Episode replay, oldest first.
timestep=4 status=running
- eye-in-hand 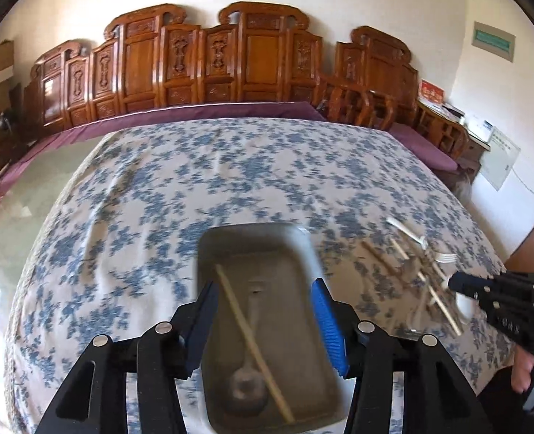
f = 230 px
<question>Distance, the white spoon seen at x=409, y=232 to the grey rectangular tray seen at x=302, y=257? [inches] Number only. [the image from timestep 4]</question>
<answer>8.6</answer>
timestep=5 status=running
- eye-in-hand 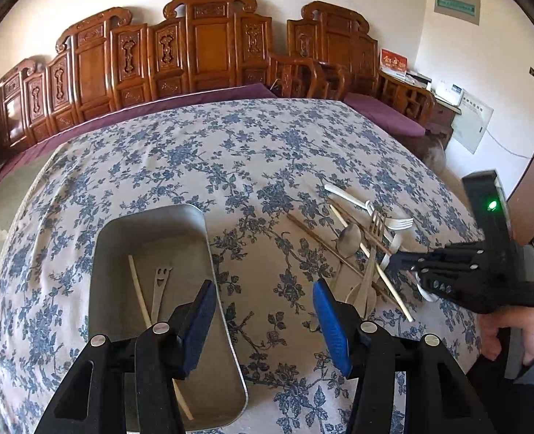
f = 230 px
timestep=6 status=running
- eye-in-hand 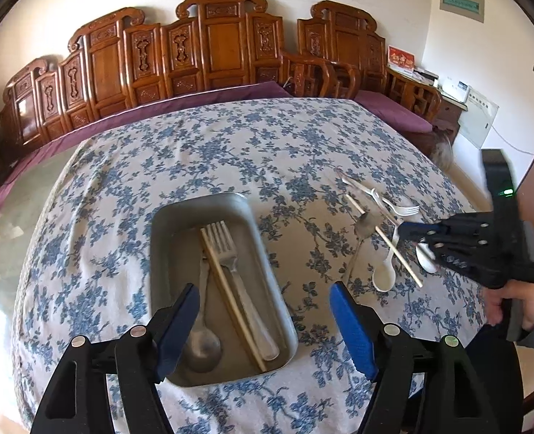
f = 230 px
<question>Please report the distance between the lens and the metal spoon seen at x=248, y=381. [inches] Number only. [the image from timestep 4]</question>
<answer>6.7</answer>
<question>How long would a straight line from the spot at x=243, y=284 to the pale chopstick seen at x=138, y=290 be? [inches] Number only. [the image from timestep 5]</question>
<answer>4.6</answer>
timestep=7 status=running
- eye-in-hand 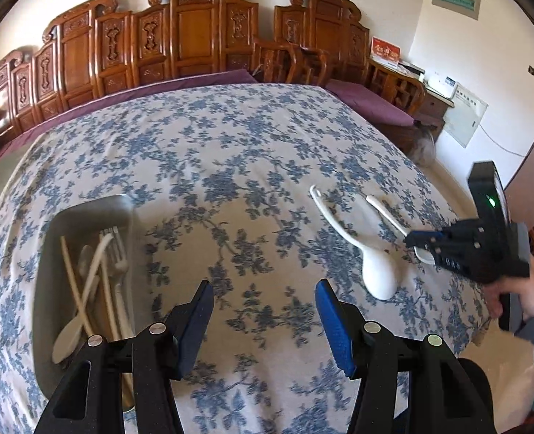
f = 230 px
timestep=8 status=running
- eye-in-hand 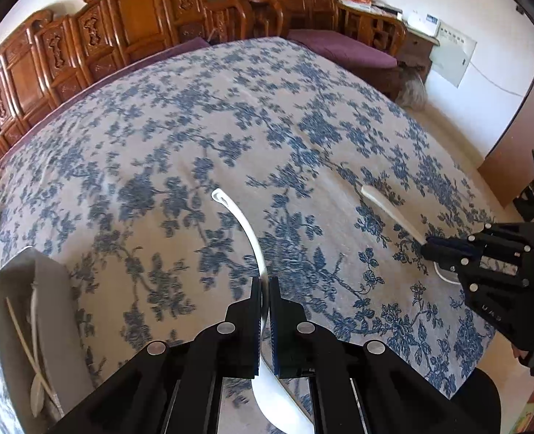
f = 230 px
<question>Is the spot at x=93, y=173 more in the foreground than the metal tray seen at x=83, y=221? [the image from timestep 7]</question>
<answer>no</answer>
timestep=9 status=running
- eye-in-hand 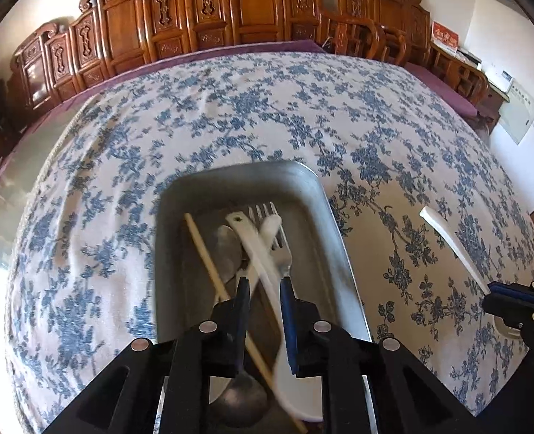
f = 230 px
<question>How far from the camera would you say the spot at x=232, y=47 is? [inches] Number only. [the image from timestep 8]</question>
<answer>18.0</answer>
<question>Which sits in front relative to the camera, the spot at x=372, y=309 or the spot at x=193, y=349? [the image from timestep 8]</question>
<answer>spot at x=193, y=349</answer>
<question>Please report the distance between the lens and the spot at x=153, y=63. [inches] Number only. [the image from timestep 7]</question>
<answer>35.1</answer>
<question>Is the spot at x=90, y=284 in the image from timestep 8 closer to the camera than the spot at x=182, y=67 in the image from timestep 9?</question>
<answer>yes</answer>
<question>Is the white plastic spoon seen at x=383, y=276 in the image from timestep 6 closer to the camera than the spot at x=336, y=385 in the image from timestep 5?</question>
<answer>no</answer>
